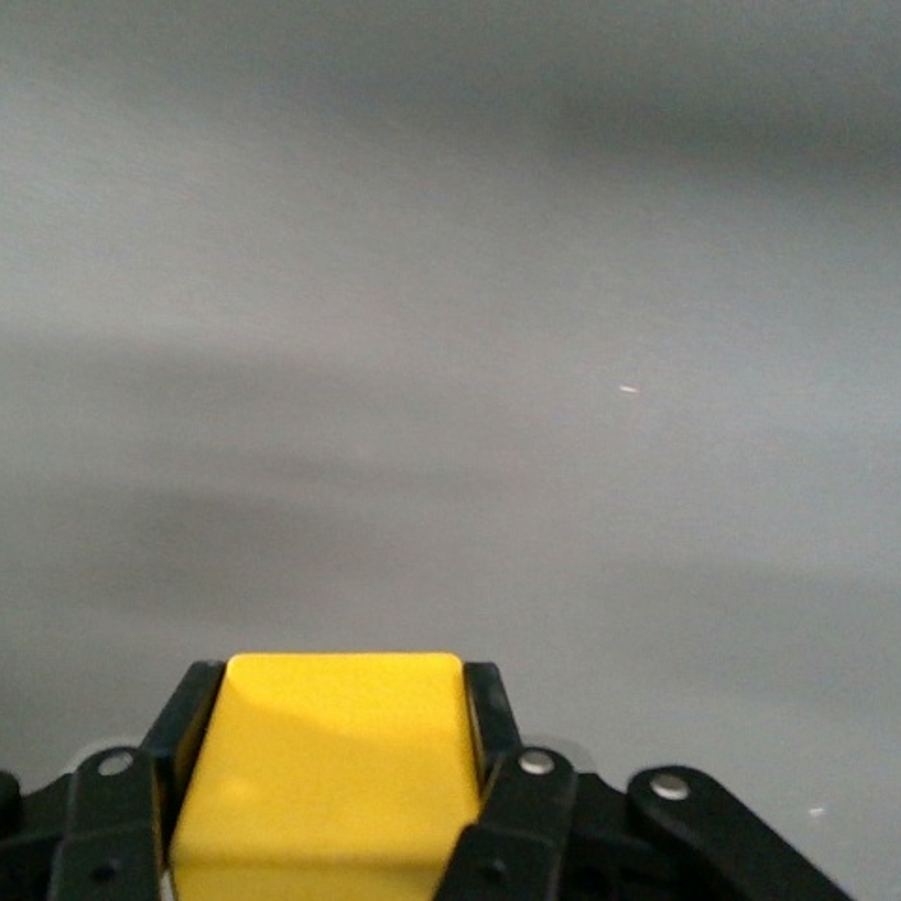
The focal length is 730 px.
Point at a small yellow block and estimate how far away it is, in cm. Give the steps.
Pixel: (331, 789)
Opposite edges: (192, 777), (475, 777)
Apparent size = 475 - 192 = 283 px
True size ≈ 4.6 cm
Depth = focal length * true size / apparent size = 730 * 4.6 / 283 = 11.9 cm
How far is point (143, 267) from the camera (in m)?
0.34
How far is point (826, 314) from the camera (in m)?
0.32
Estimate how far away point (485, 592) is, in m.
0.37
